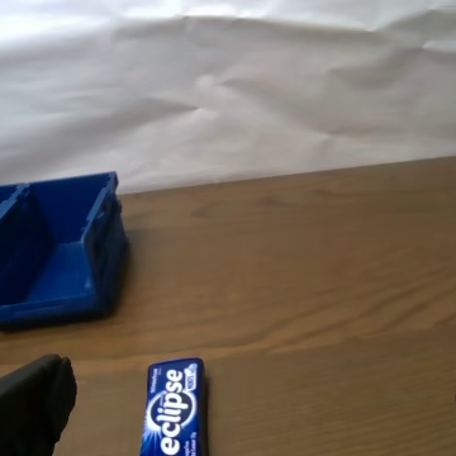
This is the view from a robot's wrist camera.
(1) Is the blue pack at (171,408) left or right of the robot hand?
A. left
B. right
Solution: A
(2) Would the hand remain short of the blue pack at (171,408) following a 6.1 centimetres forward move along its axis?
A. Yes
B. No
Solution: A
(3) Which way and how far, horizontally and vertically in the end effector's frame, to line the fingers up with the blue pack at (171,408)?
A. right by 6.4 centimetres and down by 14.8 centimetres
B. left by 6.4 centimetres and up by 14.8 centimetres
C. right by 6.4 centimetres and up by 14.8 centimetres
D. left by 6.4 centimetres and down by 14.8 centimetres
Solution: D
